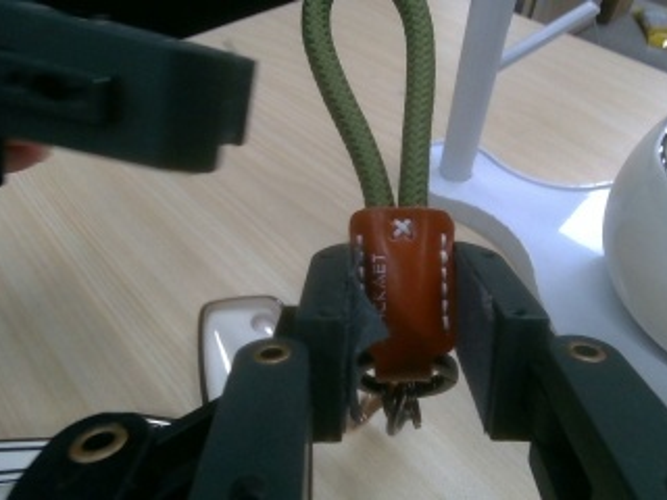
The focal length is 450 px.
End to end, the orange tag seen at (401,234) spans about 3.2 centimeters.
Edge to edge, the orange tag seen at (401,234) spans 1.6 centimeters.
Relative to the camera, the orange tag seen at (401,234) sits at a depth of 8.5 centimeters.
